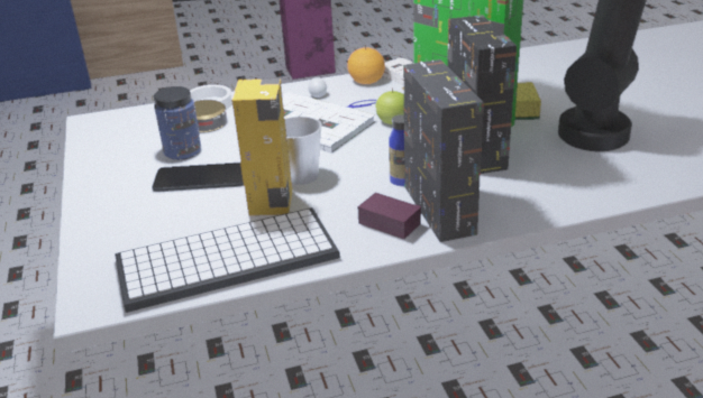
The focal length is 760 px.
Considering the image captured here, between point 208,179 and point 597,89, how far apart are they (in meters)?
0.68

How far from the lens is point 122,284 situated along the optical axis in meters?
1.05

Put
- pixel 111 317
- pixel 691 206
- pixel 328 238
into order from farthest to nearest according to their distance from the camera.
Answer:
pixel 691 206
pixel 328 238
pixel 111 317

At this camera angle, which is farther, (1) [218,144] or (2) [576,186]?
(1) [218,144]

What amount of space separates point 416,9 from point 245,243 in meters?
0.57

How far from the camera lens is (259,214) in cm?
120.9

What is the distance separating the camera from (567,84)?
1308 mm

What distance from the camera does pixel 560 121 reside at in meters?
1.37

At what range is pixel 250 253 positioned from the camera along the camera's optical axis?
3.590 ft

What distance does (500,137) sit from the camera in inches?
49.45

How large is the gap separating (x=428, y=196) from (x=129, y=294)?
44.3cm

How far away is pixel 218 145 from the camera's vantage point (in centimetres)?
142.1

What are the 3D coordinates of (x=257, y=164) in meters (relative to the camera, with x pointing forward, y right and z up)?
(1.160, -0.141, 0.052)

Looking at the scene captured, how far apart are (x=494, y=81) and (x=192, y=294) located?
56.4 cm

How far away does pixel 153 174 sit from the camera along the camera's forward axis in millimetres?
1340

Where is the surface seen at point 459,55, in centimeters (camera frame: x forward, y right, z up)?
(126.3, 18.0, 23.8)

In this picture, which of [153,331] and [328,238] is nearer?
[153,331]
